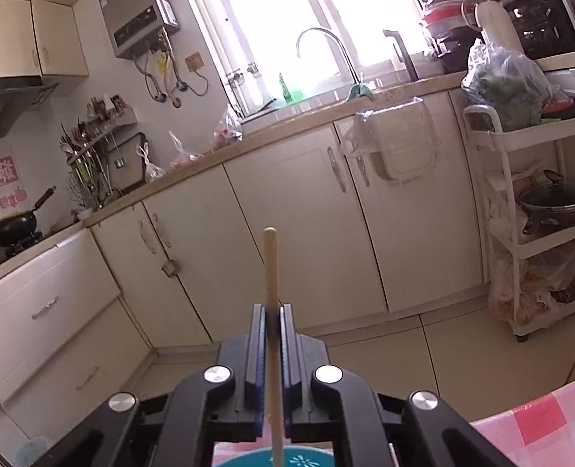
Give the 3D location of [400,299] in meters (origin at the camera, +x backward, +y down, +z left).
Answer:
(-1.011, 0.230, -0.400)

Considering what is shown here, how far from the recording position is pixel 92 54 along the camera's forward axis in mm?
1380

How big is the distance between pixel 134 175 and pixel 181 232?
661mm

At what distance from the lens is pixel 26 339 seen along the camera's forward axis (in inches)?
28.04

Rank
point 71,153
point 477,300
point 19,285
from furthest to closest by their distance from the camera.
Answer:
point 71,153
point 477,300
point 19,285

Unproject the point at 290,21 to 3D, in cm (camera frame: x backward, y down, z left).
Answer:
(-127.5, -107.1, -3.1)

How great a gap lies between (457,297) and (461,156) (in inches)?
19.82

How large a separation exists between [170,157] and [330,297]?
1.067 m

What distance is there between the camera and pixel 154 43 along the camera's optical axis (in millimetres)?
1277

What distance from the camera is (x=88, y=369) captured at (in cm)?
95.6

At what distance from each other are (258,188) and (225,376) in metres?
0.907

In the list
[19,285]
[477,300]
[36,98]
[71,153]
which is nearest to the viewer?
[19,285]

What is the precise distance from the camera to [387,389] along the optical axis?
0.800m

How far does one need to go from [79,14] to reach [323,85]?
1.730 metres

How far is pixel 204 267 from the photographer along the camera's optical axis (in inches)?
43.52

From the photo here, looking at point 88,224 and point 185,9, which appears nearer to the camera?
point 88,224

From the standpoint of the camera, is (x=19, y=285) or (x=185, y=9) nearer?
(x=19, y=285)

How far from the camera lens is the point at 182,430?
58 mm

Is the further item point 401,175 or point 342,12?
point 342,12

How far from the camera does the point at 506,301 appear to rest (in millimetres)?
716

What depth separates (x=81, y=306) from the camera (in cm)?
100.0

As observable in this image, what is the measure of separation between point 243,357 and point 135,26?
5.579 ft

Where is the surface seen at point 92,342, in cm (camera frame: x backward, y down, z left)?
(-101.9, 45.0, 79.9)
